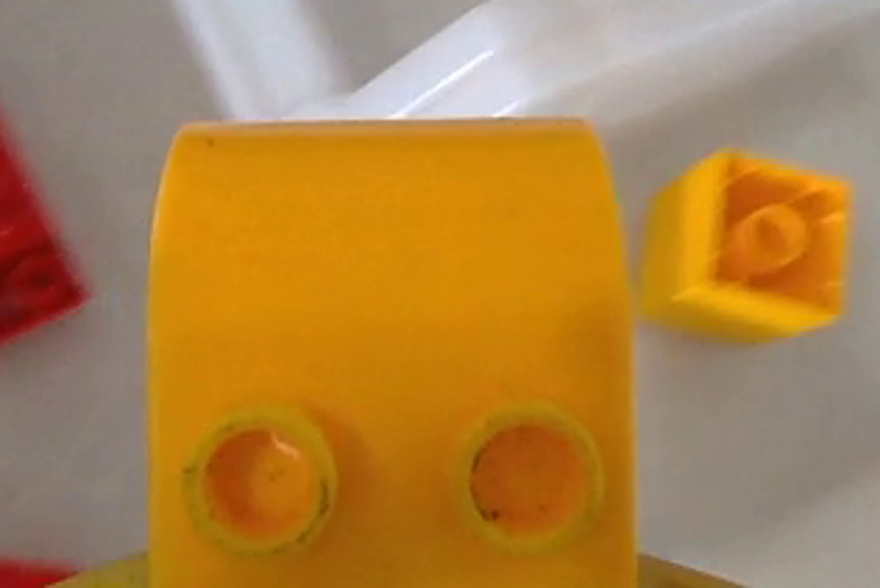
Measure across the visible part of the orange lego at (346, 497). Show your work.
True size ≈ 2.9 cm
Endpoints: (151, 497), (633, 497)
Size in the image = 633 - 151 = 482 px
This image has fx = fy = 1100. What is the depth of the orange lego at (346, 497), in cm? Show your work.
Distance from the camera = focal length · true size / size in the image = 1100 · 2.9 / 482 = 6.6 cm
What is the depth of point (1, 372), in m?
0.242
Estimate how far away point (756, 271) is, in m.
0.234
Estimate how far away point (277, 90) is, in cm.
23.1
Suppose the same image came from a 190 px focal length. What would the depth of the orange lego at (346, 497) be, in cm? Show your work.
Distance from the camera = focal length · true size / size in the image = 190 · 2.9 / 482 = 1.1 cm
